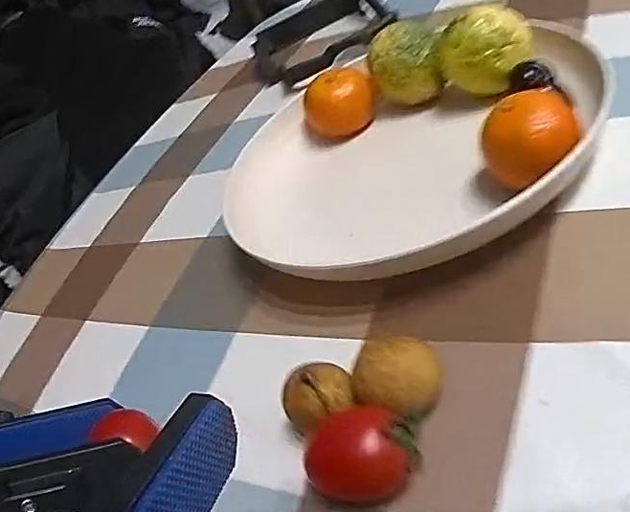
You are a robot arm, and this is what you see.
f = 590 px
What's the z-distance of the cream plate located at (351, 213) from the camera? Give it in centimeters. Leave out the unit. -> 27
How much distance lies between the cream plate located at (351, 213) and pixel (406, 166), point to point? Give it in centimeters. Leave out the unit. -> 4
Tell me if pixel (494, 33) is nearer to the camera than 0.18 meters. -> no
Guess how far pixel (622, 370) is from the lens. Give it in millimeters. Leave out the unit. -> 155
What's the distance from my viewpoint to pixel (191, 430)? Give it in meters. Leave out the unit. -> 0.10
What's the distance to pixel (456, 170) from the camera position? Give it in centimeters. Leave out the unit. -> 26
